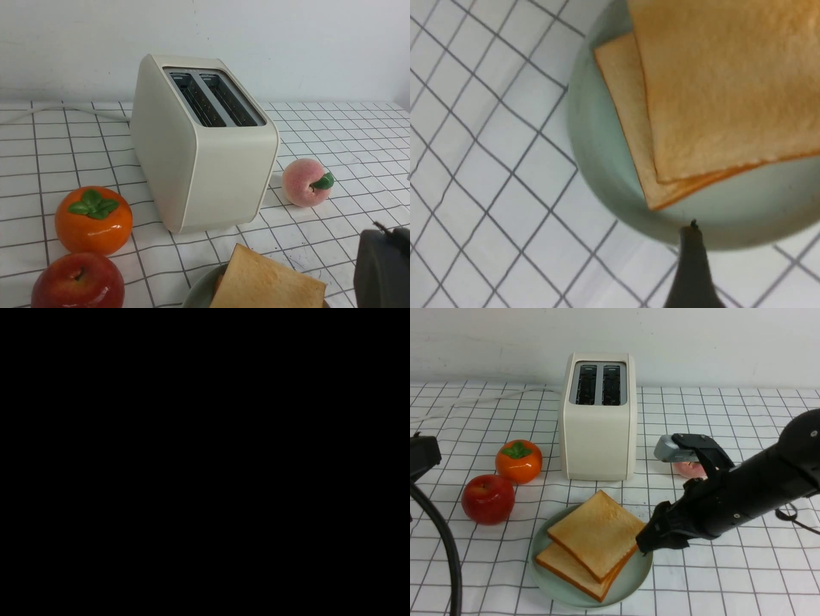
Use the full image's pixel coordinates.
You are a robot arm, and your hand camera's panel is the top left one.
(1) What distance separates the peach located at (305,182) from the camera in meters?
Solution: The peach located at (305,182) sits about 0.57 metres away.
(2) Width of the peach located at (305,182) please. I need it in meters.
Solution: Looks like 0.08 metres.
